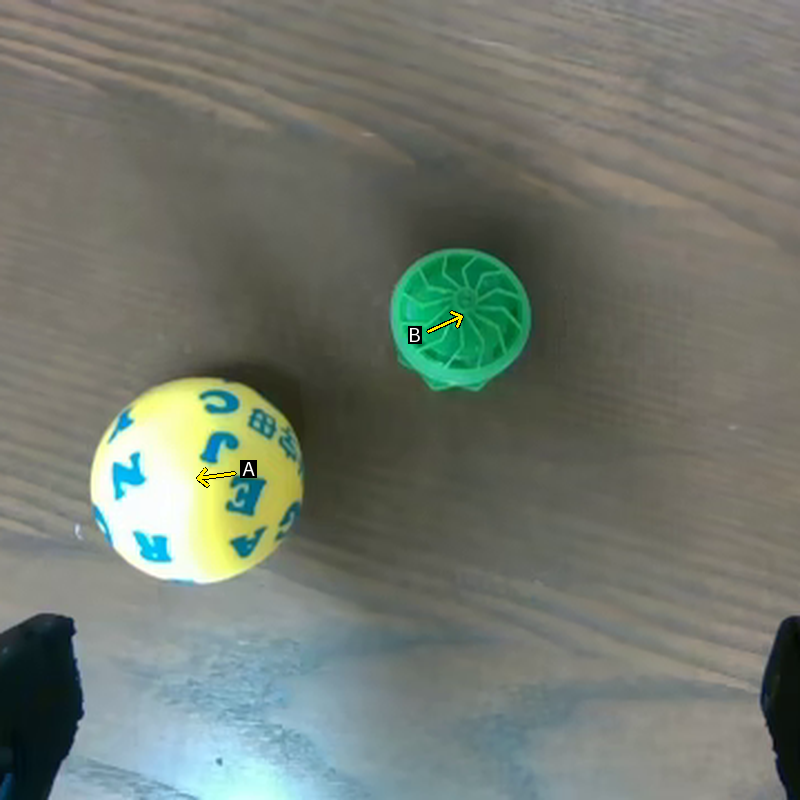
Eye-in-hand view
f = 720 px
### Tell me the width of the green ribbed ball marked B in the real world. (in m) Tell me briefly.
Somewhere near 0.051 m.

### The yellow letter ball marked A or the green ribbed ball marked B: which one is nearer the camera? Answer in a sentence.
The yellow letter ball sits closer.

